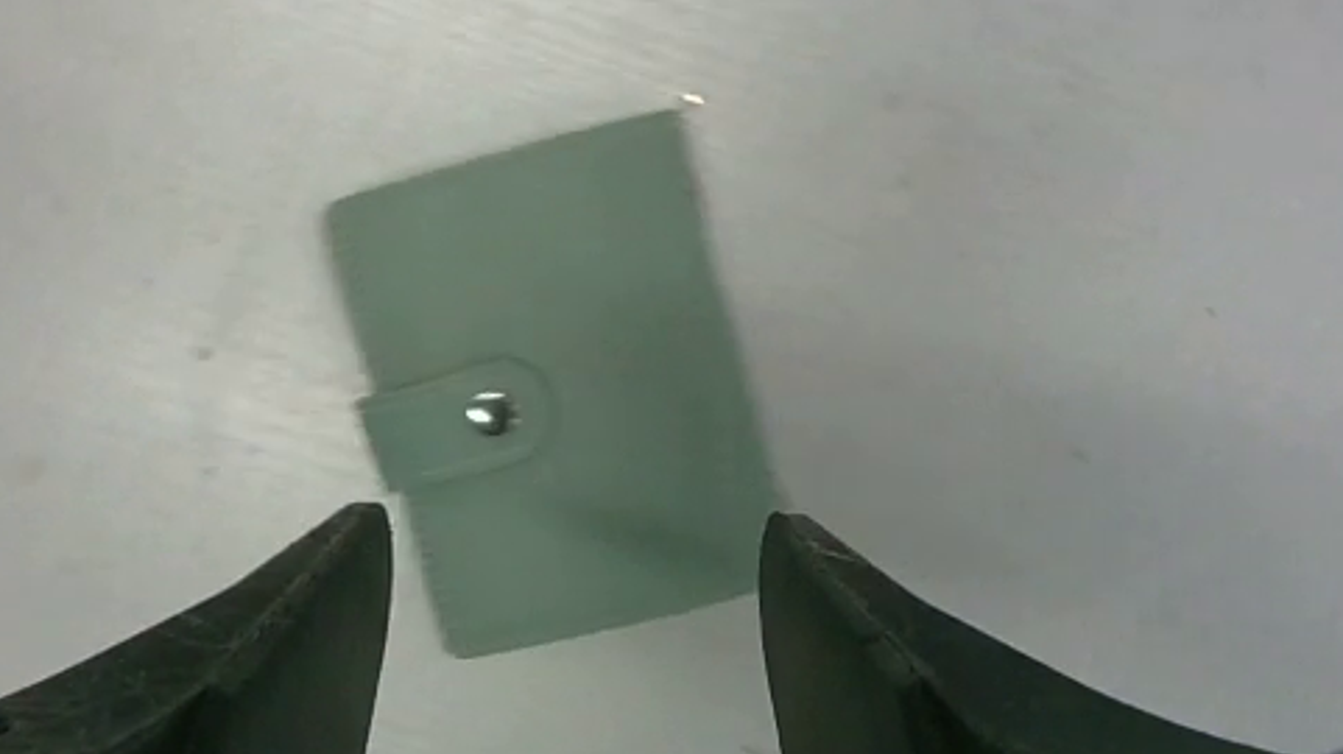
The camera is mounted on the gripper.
1. The card holder at [559, 383] — how wide is it in reality?
8.6 cm
2. What is the depth value of the card holder at [559, 383]?
24.7 cm
